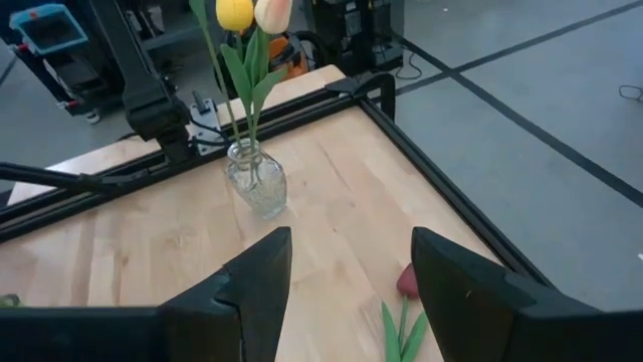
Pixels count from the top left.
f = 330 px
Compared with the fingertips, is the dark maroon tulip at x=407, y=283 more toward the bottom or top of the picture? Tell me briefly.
The dark maroon tulip at x=407, y=283 is closer to the bottom edge than the fingertips.
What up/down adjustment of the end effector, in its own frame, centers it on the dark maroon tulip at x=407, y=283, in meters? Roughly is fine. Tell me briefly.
Move the gripper 0.19 meters down.
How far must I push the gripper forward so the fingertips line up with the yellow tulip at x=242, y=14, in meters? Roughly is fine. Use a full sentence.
Projected onto the approach axis, the distance from the fingertips to the yellow tulip at x=242, y=14 comes to 0.23 meters.
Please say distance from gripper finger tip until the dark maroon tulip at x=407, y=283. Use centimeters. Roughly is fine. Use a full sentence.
From the fingertips, the distance to the dark maroon tulip at x=407, y=283 comes to 31 centimeters.
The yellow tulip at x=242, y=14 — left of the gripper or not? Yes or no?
Yes
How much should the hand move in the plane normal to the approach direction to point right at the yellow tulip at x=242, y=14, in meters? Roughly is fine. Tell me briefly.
Move the gripper 0.08 meters left and 0.10 meters up.
